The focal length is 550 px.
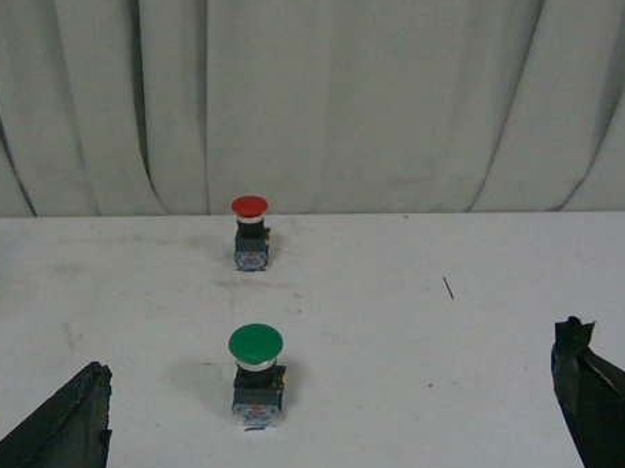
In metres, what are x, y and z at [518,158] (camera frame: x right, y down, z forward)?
(0.243, -0.090, 0.668)

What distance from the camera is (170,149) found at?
0.629 m

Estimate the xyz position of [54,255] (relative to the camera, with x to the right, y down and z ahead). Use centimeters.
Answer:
(-29.8, 2.4, 60.5)

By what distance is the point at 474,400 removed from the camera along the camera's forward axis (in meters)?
0.445

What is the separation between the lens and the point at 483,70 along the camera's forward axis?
60.3 centimetres

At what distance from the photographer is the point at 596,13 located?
0.575 metres

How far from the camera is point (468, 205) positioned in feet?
2.346

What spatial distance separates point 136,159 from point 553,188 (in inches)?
20.15

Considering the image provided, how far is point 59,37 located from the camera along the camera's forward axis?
55.1 centimetres

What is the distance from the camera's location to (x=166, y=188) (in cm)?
66.4

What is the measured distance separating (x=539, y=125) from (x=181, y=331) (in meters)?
0.458

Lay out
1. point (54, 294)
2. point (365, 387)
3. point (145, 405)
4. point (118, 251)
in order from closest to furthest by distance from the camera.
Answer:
point (145, 405) → point (365, 387) → point (54, 294) → point (118, 251)

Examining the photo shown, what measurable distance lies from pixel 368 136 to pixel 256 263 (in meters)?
0.197

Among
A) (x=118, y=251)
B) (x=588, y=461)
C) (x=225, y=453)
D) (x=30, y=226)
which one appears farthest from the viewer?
(x=30, y=226)

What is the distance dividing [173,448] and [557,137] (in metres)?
0.538

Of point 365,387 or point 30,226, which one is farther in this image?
point 30,226

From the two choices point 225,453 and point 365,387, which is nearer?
point 225,453

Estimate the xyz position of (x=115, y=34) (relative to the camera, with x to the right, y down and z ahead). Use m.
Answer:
(-0.201, -0.204, 0.543)

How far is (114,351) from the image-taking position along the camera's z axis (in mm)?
474

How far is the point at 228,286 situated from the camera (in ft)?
1.852

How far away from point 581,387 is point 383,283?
1.602 feet

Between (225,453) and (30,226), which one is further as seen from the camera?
(30,226)

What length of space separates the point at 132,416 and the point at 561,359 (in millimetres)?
382
